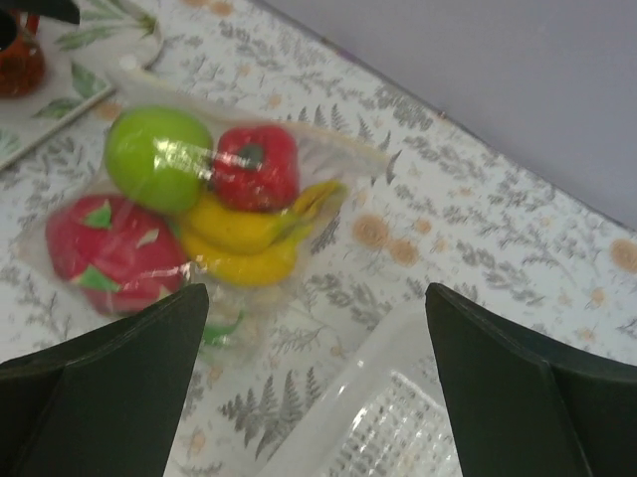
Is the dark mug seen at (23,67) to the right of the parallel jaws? No.
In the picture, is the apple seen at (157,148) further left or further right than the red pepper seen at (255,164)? left
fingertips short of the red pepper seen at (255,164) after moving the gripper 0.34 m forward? No.
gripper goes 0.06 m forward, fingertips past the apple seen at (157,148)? No.
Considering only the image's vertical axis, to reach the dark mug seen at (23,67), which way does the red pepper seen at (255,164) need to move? up
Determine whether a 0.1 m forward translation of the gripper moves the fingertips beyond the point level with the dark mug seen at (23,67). No.
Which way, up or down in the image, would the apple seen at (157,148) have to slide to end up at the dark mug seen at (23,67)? up
